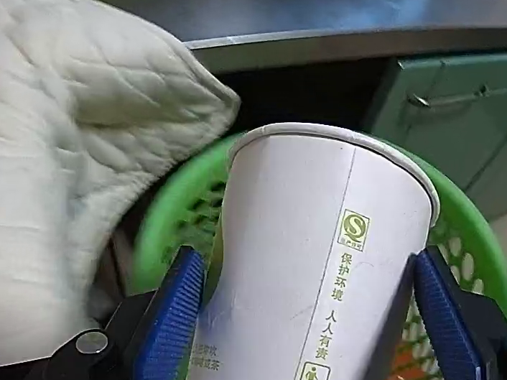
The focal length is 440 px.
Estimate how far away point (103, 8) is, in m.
0.296
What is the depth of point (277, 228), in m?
0.110
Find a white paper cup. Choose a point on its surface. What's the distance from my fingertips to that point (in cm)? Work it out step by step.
Where the fingertips would meet: at (308, 257), depth ≈ 13.1 cm
White paper cup: at (326, 211), depth ≈ 11.2 cm
Ahead = object depth - fingertip depth = 11.2 - 13.1 = -1.9 cm
Right of the fingertips ≈ 0.5 cm
Down from the fingertips ≈ -1.7 cm
Distance = sqrt(ahead^2 + right^2 + down^2) = sqrt((-1.9)^2 + 0.5^2 + (-1.7)^2) = 2.6 cm
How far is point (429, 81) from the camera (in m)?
0.473
